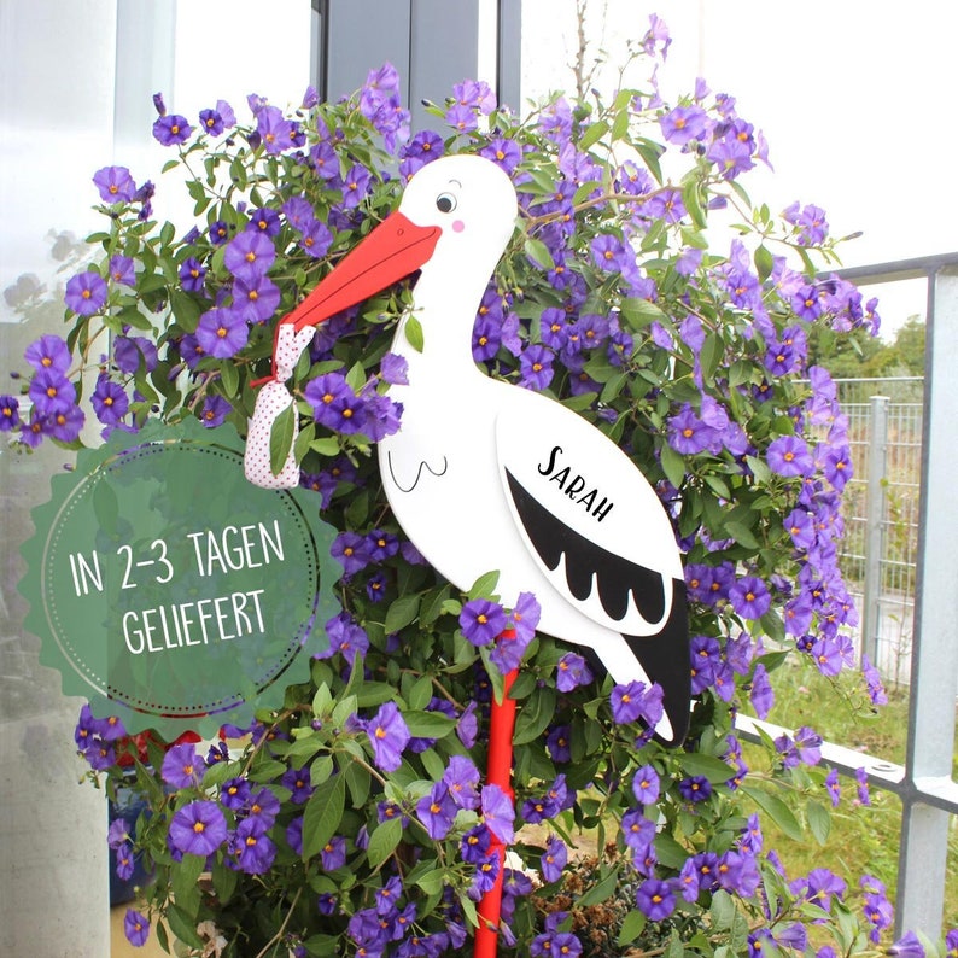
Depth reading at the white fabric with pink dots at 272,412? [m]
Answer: Approx. 0.868m
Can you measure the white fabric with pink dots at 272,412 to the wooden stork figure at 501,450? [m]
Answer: Approx. 0.130m
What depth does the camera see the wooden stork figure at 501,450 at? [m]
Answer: Approx. 0.882m
